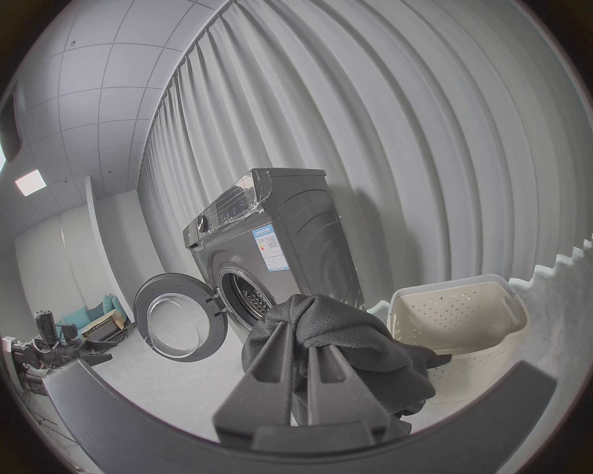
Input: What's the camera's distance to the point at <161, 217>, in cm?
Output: 222.4 centimeters.
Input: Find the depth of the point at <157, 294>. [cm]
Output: 53.7 centimeters.
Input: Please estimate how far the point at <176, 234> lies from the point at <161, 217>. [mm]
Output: 692 millimeters.
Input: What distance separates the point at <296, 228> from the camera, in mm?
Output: 399 millimeters.
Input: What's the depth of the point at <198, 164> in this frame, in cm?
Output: 122.0 centimeters.
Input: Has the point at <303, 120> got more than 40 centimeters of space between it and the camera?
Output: Yes.
